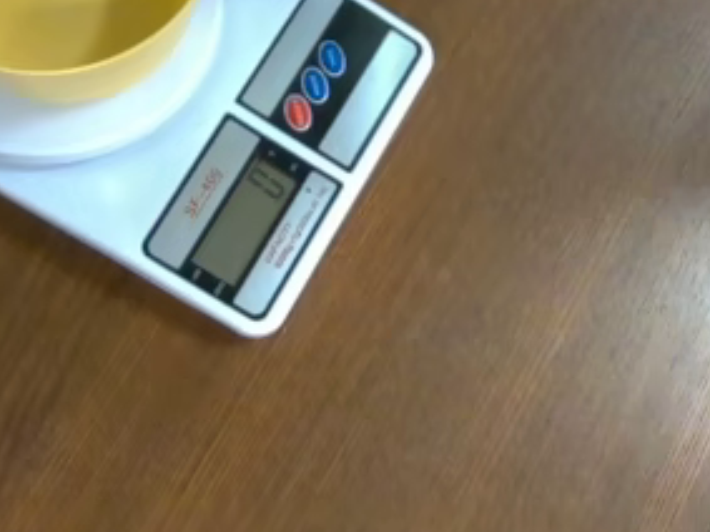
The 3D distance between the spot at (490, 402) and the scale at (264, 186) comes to 12.8 cm.
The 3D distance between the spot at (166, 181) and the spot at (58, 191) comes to 4.2 cm.
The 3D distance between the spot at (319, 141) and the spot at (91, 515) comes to 17.5 cm.
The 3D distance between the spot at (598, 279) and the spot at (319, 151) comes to 13.3 cm.
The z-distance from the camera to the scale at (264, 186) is 33.1 cm.
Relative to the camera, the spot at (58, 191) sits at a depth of 31.5 cm.
